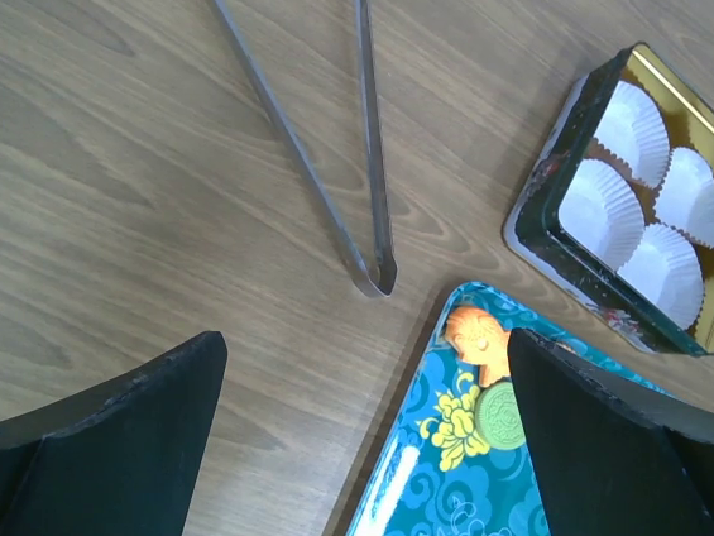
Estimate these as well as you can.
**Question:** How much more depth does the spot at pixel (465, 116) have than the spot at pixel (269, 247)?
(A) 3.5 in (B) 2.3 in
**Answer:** (B) 2.3 in

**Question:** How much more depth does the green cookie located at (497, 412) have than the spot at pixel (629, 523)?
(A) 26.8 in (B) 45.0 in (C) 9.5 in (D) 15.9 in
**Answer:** (C) 9.5 in

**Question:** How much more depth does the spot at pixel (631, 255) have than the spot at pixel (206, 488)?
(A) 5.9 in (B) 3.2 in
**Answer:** (B) 3.2 in

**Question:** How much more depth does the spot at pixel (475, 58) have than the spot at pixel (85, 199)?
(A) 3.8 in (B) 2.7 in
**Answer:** (A) 3.8 in

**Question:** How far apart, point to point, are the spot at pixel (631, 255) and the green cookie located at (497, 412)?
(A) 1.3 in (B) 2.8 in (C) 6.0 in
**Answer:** (C) 6.0 in

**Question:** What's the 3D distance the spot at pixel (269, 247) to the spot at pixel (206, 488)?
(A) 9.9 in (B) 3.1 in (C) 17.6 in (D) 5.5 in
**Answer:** (D) 5.5 in

